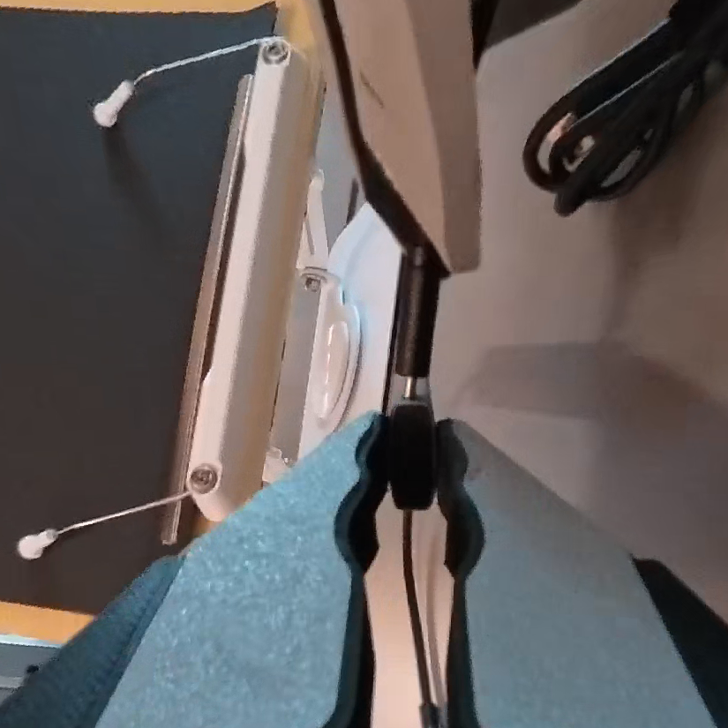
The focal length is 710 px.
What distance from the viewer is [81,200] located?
1.190 ft

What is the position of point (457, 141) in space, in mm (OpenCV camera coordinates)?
(15, -33, 118)

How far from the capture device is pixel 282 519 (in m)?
0.100

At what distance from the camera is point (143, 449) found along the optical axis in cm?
31.8

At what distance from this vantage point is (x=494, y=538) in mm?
94

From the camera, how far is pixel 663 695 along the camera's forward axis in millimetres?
69

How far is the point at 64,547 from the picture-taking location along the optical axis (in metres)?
0.311

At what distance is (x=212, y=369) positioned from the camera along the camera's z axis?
0.304m

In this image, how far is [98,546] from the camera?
12.15 inches

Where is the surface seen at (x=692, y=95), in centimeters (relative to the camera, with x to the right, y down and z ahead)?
(8.9, -6.9, 20.2)

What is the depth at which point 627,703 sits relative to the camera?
68 millimetres
